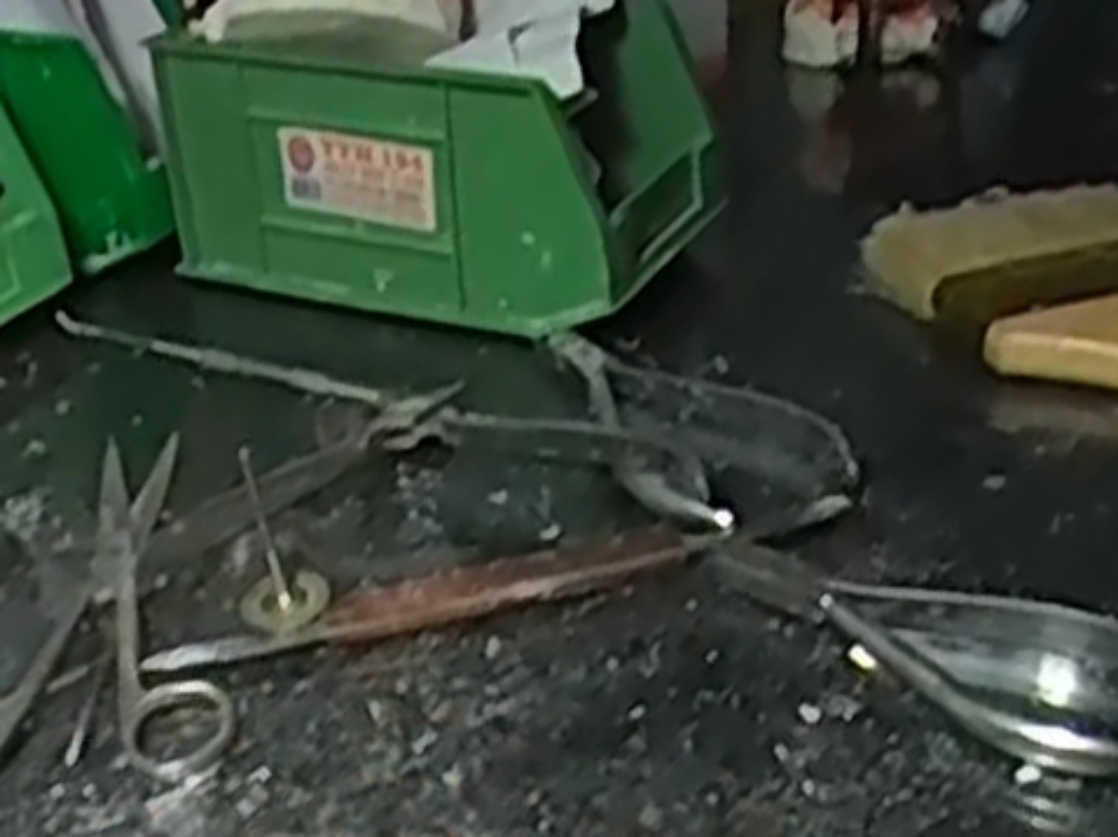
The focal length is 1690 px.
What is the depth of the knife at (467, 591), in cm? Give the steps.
Opposite edges: (140, 662), (726, 537)
True size parallel to the image plane ≈ 14.3 cm
Size in the image = √((726 - 140)² + (662 - 537)²) = 599 px
Depth = focal length · true size / size in the image = 1690 · 14.3 / 599 = 40.3 cm
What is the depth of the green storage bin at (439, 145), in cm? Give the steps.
Opposite edges: (172, 199), (719, 152)
True size parallel to the image plane ≈ 18.8 cm
Size in the image = √((719 - 172)² + (199 - 152)²) = 549 px
Depth = focal length · true size / size in the image = 1690 · 18.8 / 549 = 57.9 cm
